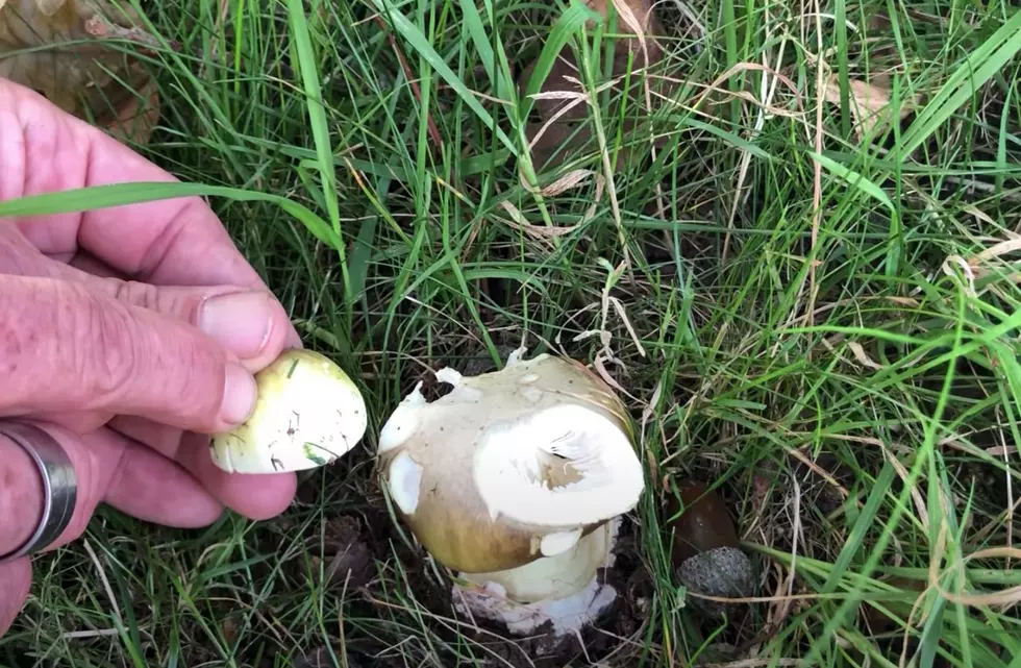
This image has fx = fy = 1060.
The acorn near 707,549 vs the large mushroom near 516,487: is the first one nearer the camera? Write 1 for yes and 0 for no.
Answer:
0
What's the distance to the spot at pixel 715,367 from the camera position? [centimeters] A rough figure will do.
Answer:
33 centimeters
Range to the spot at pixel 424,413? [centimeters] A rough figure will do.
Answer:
29 centimeters
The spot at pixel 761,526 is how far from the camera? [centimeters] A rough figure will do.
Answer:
33 centimeters
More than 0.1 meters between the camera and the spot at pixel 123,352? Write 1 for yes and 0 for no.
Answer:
1
